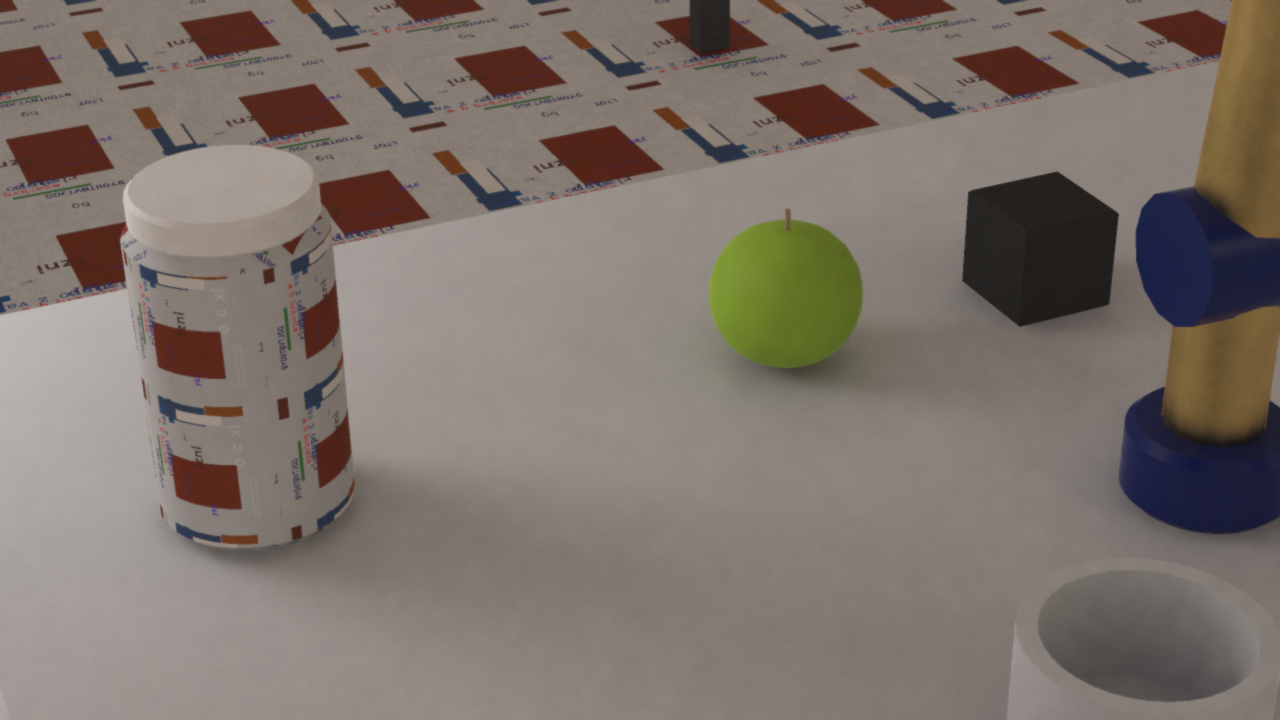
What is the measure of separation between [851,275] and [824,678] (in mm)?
238

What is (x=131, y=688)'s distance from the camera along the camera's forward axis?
829 mm

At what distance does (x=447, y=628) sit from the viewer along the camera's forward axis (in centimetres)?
85.9

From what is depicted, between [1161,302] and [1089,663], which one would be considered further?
[1161,302]

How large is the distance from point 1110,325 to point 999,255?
63mm

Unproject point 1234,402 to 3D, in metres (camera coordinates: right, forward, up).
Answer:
(0.239, 0.890, -0.017)

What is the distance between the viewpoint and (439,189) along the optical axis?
104.06 inches

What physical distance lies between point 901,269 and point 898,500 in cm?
21.1

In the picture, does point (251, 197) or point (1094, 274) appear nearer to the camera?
point (251, 197)

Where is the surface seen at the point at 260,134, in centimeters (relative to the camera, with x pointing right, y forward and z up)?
(-47.8, 279.0, 28.4)

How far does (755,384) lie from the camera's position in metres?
1.018

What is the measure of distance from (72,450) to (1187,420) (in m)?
0.479

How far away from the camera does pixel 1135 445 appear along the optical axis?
91.1cm

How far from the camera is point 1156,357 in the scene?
1035mm

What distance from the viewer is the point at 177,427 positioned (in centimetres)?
87.6

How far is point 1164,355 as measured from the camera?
3.400 feet

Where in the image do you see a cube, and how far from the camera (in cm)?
[1039, 248], 104.2 cm

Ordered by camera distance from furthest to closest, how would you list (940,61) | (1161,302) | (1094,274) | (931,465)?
1. (940,61)
2. (1094,274)
3. (931,465)
4. (1161,302)
